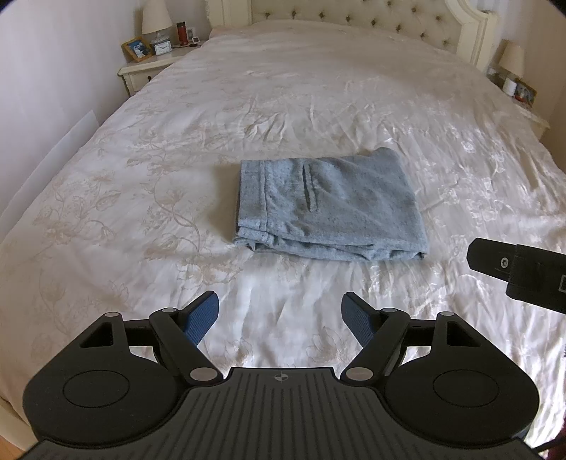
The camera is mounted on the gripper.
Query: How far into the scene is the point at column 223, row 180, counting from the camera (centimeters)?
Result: Its depth is about 46.8 cm.
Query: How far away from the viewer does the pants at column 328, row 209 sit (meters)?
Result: Estimated at 0.388 m.
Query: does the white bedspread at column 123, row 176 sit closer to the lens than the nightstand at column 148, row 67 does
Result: yes
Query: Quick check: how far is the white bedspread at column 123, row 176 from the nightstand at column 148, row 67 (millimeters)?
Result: Close to 1318 mm.
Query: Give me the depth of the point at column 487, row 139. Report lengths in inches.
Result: About 23.0 in from the camera.
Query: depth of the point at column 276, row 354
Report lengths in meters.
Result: Looks like 0.301 m.
